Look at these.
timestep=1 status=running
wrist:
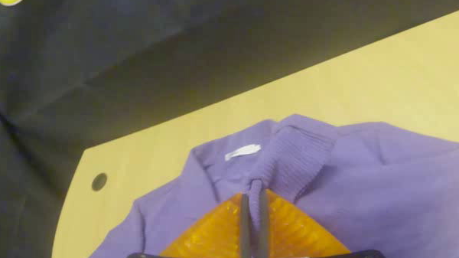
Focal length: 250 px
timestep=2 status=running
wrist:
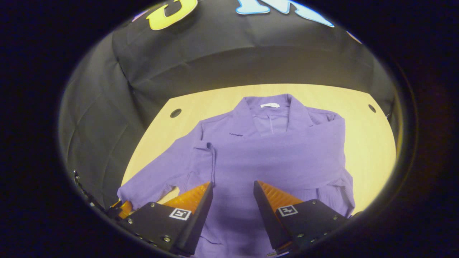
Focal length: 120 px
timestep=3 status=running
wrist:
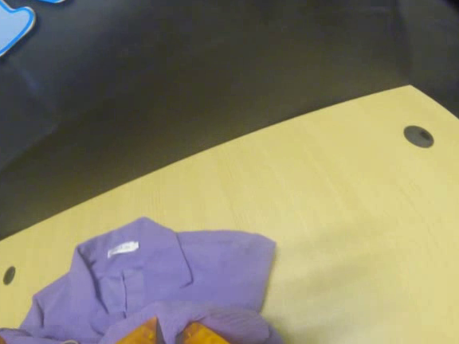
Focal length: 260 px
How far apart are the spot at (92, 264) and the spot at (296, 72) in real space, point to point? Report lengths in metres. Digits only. 0.479
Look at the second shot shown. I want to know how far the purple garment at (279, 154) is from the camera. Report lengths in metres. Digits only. 0.206
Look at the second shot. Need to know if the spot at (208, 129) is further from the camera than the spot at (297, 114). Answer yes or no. yes
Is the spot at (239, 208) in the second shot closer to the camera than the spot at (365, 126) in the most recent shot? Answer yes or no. yes
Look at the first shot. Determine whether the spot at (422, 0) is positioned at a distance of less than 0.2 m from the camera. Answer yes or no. no
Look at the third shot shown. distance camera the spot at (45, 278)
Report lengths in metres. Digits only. 0.346
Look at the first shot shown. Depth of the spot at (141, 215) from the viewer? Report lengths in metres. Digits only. 0.368
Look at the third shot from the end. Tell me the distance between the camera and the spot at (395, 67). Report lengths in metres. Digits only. 0.343
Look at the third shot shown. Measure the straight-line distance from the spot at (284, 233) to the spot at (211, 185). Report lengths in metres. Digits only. 0.149
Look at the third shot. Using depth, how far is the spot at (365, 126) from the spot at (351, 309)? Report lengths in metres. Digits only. 0.327
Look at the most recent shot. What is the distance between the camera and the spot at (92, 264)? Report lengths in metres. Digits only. 0.326
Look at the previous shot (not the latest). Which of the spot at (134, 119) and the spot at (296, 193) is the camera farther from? spot at (134, 119)
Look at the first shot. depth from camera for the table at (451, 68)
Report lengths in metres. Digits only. 0.272
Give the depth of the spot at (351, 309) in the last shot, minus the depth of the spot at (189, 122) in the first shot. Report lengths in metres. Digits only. -0.294
